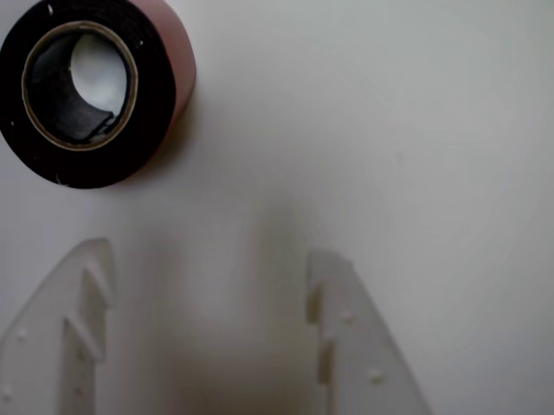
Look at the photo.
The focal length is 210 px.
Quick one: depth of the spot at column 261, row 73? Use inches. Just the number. 4.3
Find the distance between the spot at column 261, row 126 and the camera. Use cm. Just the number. 11.5
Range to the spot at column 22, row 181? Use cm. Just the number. 11.7
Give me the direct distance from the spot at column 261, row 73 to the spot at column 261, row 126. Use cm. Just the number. 2.6
